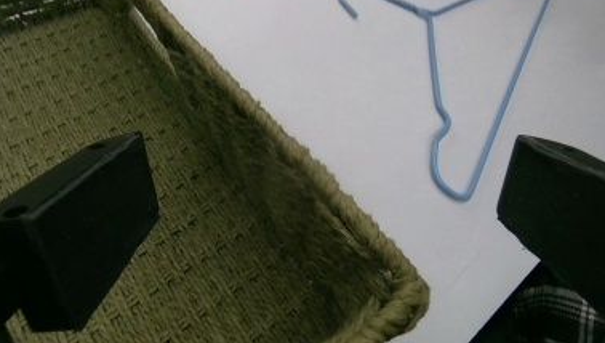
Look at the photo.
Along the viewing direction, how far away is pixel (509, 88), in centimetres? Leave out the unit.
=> 31.5
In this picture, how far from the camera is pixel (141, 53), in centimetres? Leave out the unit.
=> 29.2
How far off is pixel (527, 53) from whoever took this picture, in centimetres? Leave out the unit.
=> 34.6
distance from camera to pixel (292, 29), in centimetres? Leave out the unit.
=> 33.8
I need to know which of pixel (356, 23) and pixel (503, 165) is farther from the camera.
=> pixel (356, 23)
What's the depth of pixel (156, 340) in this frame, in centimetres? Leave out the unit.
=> 18.4
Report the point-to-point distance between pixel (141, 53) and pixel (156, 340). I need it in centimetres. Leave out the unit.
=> 22.5
